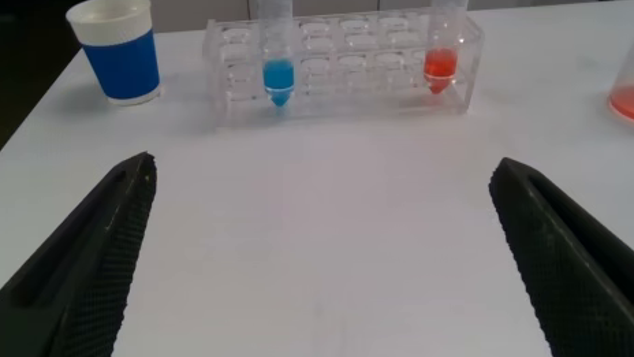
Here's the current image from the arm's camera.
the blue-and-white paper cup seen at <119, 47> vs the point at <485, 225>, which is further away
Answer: The blue-and-white paper cup seen at <119, 47> lies farther out.
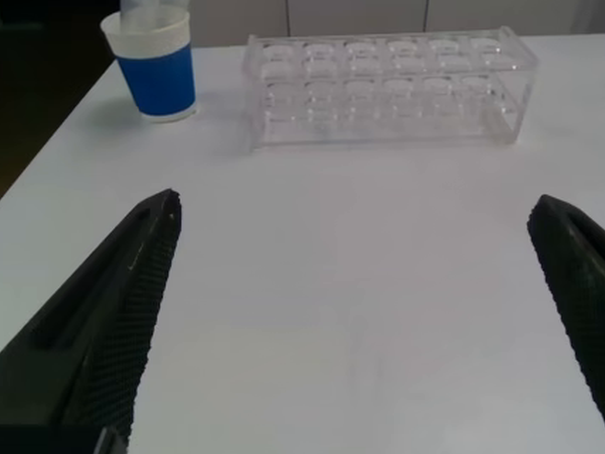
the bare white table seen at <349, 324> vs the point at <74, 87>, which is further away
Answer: The point at <74, 87> lies farther out.
